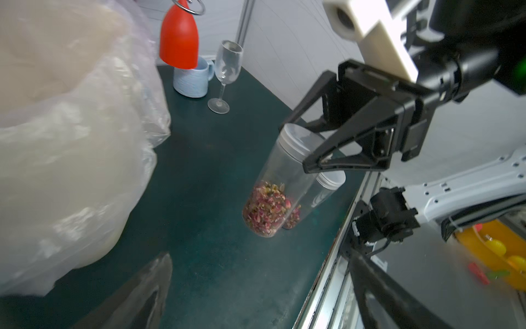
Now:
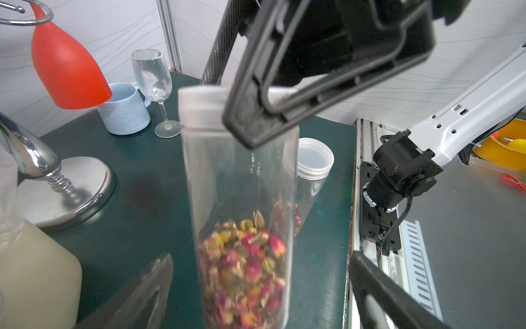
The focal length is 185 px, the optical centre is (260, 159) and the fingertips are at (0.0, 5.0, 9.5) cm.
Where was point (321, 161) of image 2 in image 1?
[335, 177]
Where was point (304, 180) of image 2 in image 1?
[317, 186]
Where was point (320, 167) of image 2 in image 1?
[334, 180]
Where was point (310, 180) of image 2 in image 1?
[322, 188]
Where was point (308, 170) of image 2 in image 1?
[325, 178]
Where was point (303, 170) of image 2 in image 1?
[321, 177]
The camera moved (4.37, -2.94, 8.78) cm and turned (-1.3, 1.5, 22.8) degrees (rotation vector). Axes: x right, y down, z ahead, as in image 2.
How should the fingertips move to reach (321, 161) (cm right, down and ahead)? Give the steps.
Same point in image 1: (335, 177)
Lens distortion: small, but non-square pixels can throw off triangulation
Estimated depth: about 22.4 cm
Right of the camera = (x - centre x) * depth / focal length = (321 - 260) * 22.4 / 185 = 7.4 cm
Down from the camera = (y - centre y) * depth / focal length = (161 - 159) * 22.4 / 185 = 0.2 cm
From the fingertips = (right, down, depth) - fingertips = (7.4, 0.2, 22.4) - (0.0, 5.0, 9.5) = (7.4, -4.8, 12.9) cm
Between the fingers? no
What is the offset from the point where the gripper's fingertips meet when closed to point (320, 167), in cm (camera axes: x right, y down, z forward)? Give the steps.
Same point in image 1: (334, 180)
Lens distortion: small, but non-square pixels can throw off triangulation
Estimated depth: about 21.7 cm
Right of the camera: about 7.2 cm
Down from the camera: about 0.9 cm
From the fingertips = (right, down, depth) - fingertips = (7.2, 0.9, 21.7) - (0.0, 5.0, 9.5) = (7.2, -4.1, 12.2) cm
Between the fingers? no
